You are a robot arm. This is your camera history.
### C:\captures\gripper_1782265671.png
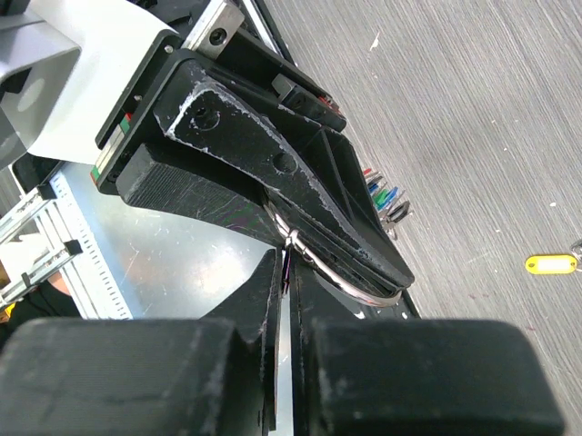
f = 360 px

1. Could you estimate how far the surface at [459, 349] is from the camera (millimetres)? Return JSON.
{"estimate_mm": 33}
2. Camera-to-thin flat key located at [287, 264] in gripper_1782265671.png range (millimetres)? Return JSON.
{"estimate_mm": 132}
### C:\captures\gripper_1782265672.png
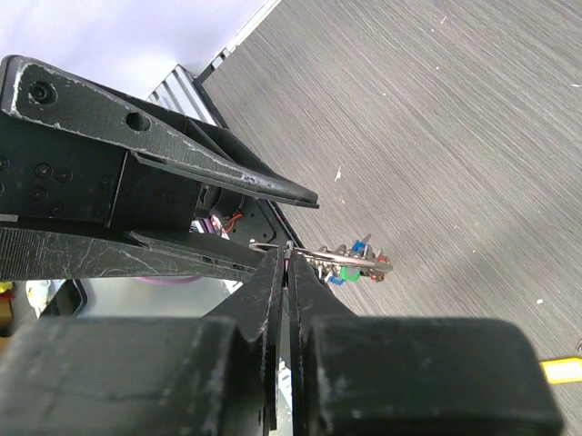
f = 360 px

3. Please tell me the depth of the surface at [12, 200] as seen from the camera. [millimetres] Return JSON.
{"estimate_mm": 137}
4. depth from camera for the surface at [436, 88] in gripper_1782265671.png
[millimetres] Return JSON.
{"estimate_mm": 418}
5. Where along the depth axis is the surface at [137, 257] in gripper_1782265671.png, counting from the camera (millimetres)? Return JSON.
{"estimate_mm": 620}
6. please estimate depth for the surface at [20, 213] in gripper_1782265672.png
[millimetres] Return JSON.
{"estimate_mm": 140}
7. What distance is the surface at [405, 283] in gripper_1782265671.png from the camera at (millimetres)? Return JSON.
{"estimate_mm": 155}
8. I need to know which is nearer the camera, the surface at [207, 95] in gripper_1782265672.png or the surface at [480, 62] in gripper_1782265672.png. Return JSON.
{"estimate": "surface at [480, 62] in gripper_1782265672.png"}
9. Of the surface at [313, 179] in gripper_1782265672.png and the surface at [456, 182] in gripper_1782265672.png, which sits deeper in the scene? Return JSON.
{"estimate": "surface at [313, 179] in gripper_1782265672.png"}
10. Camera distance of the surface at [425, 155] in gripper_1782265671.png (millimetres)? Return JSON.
{"estimate_mm": 434}
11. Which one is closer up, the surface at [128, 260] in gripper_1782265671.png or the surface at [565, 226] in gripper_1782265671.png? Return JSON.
{"estimate": "surface at [565, 226] in gripper_1782265671.png"}
